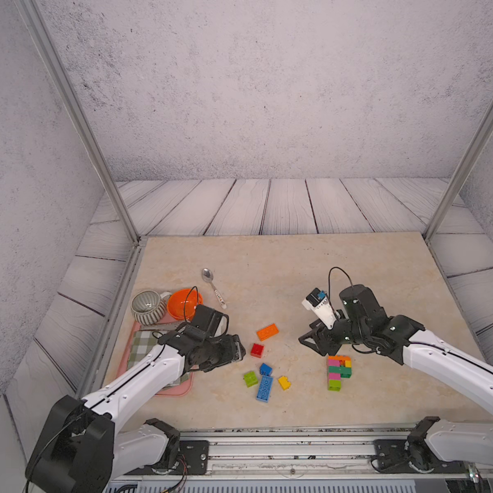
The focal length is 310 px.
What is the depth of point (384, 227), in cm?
125.6
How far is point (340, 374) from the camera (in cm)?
85.5
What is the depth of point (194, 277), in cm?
111.3
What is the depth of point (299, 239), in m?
1.234
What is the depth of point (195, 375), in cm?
87.6
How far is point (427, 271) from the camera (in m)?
1.128
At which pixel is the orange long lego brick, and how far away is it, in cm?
(271, 330), 96.8 cm
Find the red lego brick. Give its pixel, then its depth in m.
(257, 350), 0.913 m
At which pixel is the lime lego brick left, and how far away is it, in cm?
(251, 378), 85.9 cm
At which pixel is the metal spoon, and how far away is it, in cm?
(207, 273), 109.5 cm
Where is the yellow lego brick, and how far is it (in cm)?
(285, 384), 85.6 cm
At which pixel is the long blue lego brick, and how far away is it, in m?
(266, 384), 0.847 m
